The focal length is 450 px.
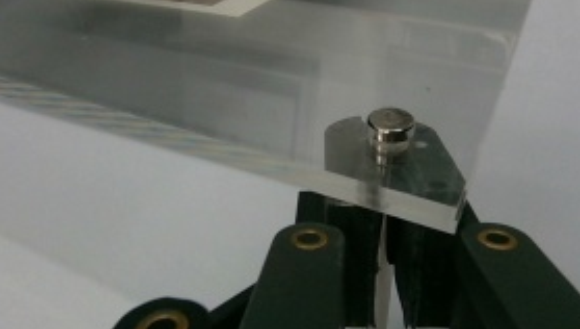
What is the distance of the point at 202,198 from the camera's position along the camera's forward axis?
161 mm

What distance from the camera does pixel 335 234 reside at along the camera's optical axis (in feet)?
0.235

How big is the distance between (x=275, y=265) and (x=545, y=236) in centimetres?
10.0

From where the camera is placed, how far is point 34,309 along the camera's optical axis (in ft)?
0.477

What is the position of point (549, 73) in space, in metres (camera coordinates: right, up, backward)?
(0.102, 0.035, -0.166)

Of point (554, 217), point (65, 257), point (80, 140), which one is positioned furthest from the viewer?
point (80, 140)

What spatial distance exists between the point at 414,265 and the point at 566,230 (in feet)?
0.264

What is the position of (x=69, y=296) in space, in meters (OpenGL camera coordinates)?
(-0.066, -0.040, -0.146)

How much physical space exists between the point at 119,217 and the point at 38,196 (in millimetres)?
37

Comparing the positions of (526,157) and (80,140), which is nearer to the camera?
(526,157)

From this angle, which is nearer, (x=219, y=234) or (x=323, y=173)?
(x=323, y=173)

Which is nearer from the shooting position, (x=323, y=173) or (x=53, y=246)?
(x=323, y=173)

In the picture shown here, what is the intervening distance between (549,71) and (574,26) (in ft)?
0.109

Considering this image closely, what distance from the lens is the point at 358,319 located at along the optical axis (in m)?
0.079

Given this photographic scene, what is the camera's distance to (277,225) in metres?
0.149

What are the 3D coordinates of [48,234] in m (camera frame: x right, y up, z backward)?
(-0.081, -0.023, -0.164)

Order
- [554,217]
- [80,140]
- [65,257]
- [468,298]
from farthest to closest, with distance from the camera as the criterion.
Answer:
[80,140] → [65,257] → [554,217] → [468,298]

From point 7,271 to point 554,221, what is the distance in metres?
0.173

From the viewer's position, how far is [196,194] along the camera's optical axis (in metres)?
0.163

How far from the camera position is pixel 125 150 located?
0.600 feet

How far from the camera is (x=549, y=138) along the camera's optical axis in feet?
0.489

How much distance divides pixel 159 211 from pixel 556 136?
0.140 m

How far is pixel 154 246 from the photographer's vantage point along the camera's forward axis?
152 millimetres
